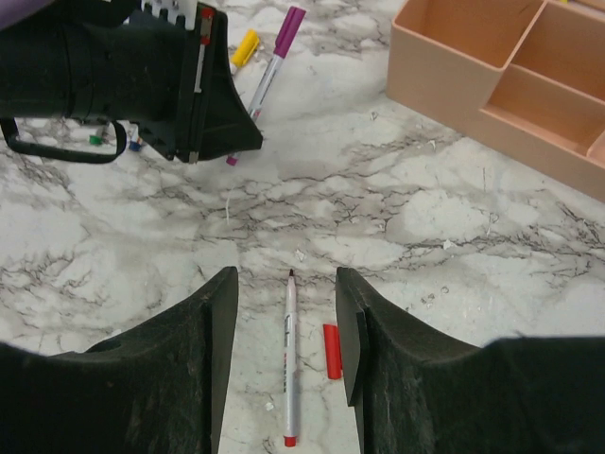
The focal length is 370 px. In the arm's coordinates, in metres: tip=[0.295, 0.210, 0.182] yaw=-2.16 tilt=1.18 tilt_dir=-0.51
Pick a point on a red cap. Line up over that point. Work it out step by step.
Red cap: at (331, 352)
Where the gripper would land: (329, 307)
Gap right in the image: about 0.001 m
Gap up in the image: about -0.035 m
Image right, in the arm's axes = (cos(yaw), sin(yaw)) = (cos(-2.16), sin(-2.16)) = (-0.556, -0.831)
Image up, in the arm's axes = (-sin(yaw), cos(yaw)) = (0.831, -0.556)
Move = gap right * image right + gap up * image up = 0.001 * (-0.556, -0.831) + (-0.035) * (0.831, -0.556) = (-0.030, 0.019) m
New position = tip + move = (0.295, 0.210) + (-0.030, 0.019) = (0.265, 0.229) m
Length of the move = sqrt((-0.030)^2 + 0.019^2) = 0.036 m
Lined up before moving (within 0.02 m)? 0.036 >= 0.02, so no
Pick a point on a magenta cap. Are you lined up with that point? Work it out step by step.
Magenta cap: at (290, 26)
Where the gripper would land: (329, 307)
Gap right in the image: about -0.017 m
Gap up in the image: about 0.215 m
Image right, in the arm's axes = (cos(yaw), sin(yaw)) = (cos(-2.16), sin(-2.16)) = (-0.556, -0.831)
Image up, in the arm's axes = (-sin(yaw), cos(yaw)) = (0.831, -0.556)
Move = gap right * image right + gap up * image up = -0.017 * (-0.556, -0.831) + 0.215 * (0.831, -0.556) = (0.188, -0.105) m
New position = tip + move = (0.295, 0.210) + (0.188, -0.105) = (0.483, 0.105) m
Length of the move = sqrt(0.188^2 + (-0.105)^2) = 0.215 m
Lined up (within 0.02 m)? 0.215 >= 0.02, so no
